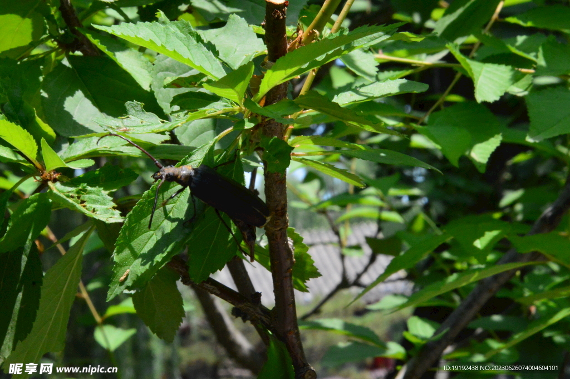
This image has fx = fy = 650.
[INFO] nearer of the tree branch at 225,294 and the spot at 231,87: spot at 231,87
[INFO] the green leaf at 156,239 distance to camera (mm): 179
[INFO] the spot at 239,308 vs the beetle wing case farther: spot at 239,308
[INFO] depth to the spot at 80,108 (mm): 221
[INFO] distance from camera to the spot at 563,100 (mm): 236
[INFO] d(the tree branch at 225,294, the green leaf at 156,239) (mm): 39
